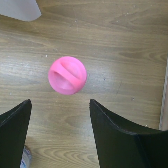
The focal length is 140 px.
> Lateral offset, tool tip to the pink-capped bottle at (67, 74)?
Something like 0.3 in to the right.
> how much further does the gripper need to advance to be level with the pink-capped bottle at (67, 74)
Close to 0.5 in.
